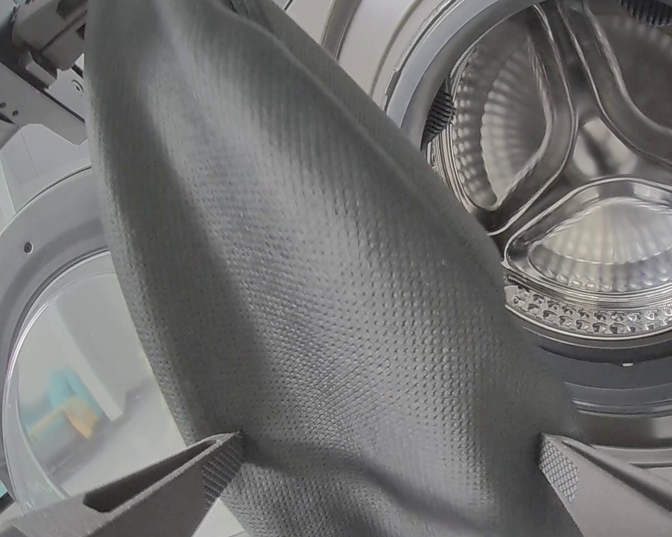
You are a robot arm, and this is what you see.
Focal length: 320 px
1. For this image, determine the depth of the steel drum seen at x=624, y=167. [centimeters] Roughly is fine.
30 centimeters
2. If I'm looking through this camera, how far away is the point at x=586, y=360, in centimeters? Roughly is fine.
23 centimeters
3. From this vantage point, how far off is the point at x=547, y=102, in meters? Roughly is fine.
0.34 meters
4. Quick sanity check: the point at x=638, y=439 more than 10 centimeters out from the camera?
yep
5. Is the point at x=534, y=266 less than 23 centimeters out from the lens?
nope
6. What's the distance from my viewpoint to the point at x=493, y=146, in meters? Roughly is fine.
0.44 meters
